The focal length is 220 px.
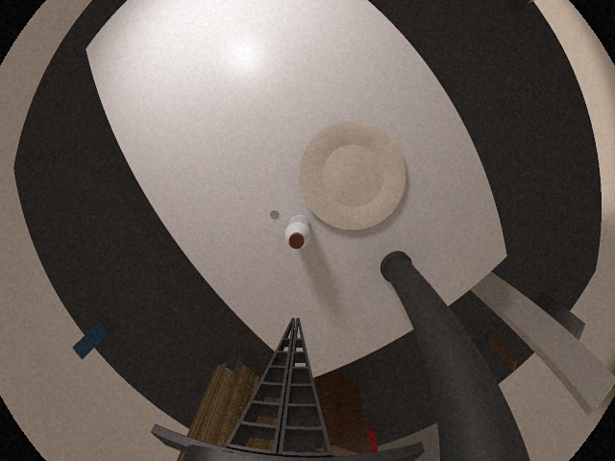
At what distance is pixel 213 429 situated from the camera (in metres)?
1.006

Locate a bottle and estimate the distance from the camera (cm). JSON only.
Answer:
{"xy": [298, 231], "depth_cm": 43.3}

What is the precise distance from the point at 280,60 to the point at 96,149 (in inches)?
83.47

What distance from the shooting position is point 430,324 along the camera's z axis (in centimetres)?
26.0

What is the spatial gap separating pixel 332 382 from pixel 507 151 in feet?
8.096

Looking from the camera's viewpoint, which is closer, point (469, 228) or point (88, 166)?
point (469, 228)

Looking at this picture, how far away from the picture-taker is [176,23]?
370 mm

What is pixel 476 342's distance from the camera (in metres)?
1.711

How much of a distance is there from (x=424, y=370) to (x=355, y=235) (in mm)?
2297

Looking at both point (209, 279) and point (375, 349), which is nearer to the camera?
point (209, 279)

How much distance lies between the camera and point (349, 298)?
1.944ft

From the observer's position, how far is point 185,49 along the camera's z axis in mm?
405

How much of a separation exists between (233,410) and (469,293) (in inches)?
89.97

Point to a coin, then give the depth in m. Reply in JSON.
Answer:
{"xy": [274, 214], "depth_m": 0.531}

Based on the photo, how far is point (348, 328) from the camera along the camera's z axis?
0.624 metres

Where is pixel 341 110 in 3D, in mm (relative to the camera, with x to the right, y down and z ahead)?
(82, -286, 461)

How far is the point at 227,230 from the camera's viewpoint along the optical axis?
548 mm

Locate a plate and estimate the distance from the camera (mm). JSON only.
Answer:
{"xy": [352, 176], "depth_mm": 499}

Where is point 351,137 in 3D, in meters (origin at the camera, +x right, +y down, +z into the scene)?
(0.102, -0.217, 0.470)

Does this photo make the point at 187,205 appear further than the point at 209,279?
No
